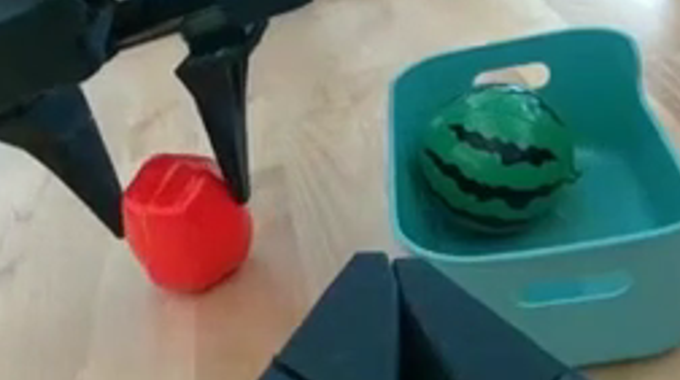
Sweeping the dark green striped watermelon ball seen at 495,160 farther from the red ball seen at 190,225: fingers go on which side of the dark green striped watermelon ball seen at 495,160, left or right, in the camera view?
left
If the arm reached for the image centre instead of the teal tub seen at 592,278, which way would it need to shift to reach the teal tub seen at 592,278, left or right?
right
With the camera turned upside down around its lens axis, which side of the dark green striped watermelon ball seen at 495,160 would the red ball seen at 190,225 be on, right or left?
right
Which side should I shove the teal tub seen at 592,278 from, right or left, so it slides out of the frame across the more distant side edge?
right
